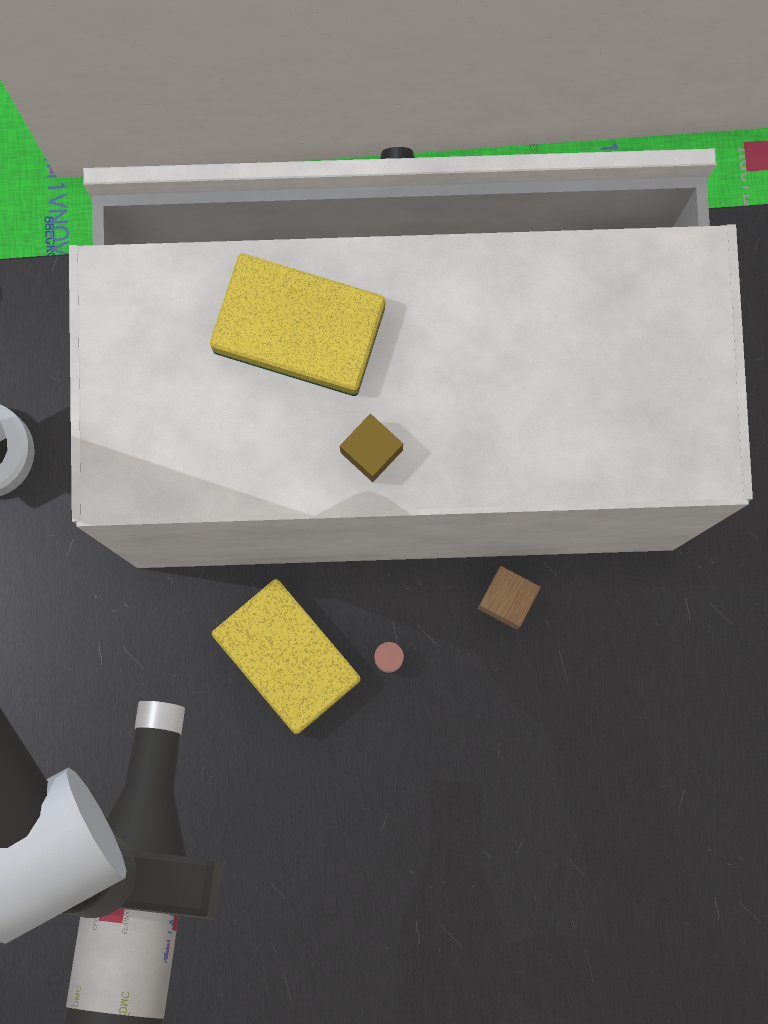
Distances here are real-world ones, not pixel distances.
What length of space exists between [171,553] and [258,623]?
10.8cm

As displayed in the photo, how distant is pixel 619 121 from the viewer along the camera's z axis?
2303 millimetres

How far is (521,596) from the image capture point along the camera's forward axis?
4.748 feet

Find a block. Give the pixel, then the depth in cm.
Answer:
[509, 597], 144.7 cm

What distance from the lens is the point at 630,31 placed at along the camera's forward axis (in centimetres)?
200.1

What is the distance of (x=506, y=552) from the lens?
146.0 cm

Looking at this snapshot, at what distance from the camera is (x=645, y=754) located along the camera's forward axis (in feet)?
4.820

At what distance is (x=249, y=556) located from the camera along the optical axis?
4.665 feet

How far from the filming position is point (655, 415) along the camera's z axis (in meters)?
1.196

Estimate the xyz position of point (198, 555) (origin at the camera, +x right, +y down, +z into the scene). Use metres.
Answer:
(-0.149, 0.035, 1.400)

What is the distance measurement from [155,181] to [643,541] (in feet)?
1.601

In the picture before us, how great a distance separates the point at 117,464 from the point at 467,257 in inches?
11.07

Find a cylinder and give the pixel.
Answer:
[388,657]

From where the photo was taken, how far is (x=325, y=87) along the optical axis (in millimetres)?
2103

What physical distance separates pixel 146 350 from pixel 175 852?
0.347m

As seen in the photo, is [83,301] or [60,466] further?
[60,466]

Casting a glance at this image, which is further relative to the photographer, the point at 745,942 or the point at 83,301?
the point at 745,942

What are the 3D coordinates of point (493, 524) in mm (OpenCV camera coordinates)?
(79, 9, 1256)

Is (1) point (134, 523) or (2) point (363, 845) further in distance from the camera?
(2) point (363, 845)
